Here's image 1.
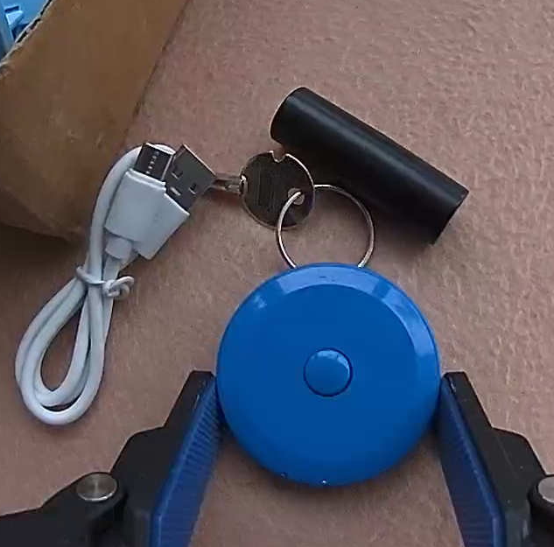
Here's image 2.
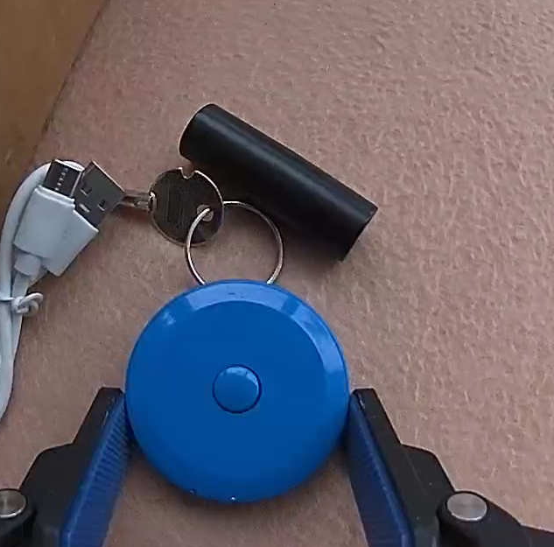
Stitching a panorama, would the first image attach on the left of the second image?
yes
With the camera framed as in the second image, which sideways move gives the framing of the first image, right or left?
left
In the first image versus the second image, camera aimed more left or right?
left
